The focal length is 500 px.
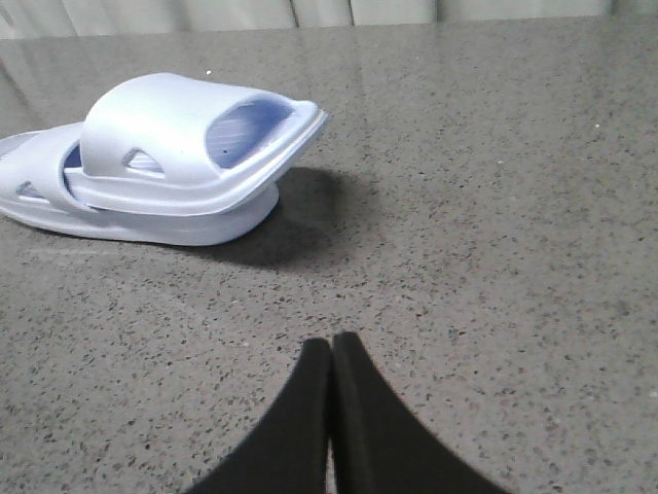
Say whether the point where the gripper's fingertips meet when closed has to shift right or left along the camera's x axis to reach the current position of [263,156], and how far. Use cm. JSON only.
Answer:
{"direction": "left", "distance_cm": 3.4}

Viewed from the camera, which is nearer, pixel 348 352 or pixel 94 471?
pixel 348 352

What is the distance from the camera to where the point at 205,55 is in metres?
0.597

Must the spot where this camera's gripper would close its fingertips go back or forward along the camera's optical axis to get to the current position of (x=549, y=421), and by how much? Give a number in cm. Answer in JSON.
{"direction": "forward", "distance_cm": 8.5}

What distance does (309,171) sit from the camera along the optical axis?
37.0 centimetres

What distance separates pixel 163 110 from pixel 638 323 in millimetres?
254

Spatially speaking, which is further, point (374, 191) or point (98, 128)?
point (374, 191)

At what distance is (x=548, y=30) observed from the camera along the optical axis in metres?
0.475

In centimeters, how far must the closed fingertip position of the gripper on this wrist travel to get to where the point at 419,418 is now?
11.1

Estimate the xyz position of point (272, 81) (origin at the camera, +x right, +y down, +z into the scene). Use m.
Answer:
(-0.060, -0.153, 0.502)

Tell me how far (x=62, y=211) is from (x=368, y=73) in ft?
0.948

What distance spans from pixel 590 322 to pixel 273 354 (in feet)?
0.491

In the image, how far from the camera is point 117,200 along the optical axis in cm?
29.5

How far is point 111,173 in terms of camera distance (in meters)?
0.286

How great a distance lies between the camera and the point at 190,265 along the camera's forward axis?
31.4 centimetres

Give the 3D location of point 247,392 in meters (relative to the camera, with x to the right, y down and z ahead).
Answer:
(-0.040, 0.073, 0.237)

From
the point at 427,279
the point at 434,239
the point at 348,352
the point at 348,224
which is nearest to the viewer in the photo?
the point at 348,352

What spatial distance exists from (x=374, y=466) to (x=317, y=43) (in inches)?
21.60

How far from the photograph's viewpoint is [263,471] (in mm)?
66

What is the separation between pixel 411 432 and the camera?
75 mm

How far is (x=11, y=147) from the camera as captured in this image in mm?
385

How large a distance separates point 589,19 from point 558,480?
1.452 feet

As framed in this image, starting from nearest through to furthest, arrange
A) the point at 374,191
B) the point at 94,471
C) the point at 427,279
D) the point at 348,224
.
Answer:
the point at 94,471, the point at 427,279, the point at 348,224, the point at 374,191

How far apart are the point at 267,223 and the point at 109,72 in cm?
40.6

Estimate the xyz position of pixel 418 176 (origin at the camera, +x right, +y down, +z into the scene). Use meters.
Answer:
(0.058, -0.040, 0.340)

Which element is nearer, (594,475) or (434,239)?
(594,475)

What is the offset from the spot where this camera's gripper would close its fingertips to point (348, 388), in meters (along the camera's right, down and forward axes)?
(0.002, -0.005, -0.029)
